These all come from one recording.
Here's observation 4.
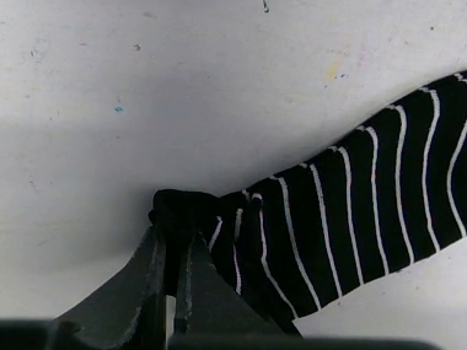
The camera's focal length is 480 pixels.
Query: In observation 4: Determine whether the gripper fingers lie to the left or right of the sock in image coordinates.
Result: Left.
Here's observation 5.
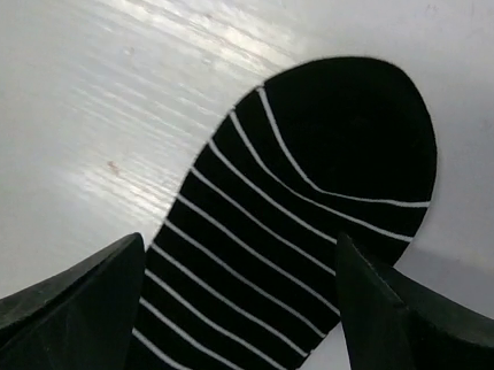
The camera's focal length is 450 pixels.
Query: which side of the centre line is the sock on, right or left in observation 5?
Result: Right.
